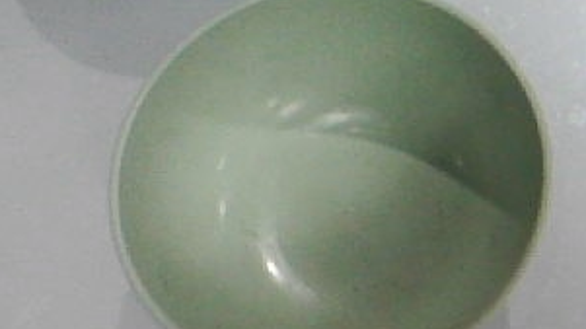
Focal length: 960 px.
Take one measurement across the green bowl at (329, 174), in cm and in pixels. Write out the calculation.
Real size ≈ 12.8 cm
Edges: (119, 148), (542, 202)
Size in pixels = √((542 − 119)² + (202 − 148)²) = 426 px
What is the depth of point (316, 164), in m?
0.35
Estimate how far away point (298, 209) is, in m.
0.34
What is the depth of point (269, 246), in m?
0.34
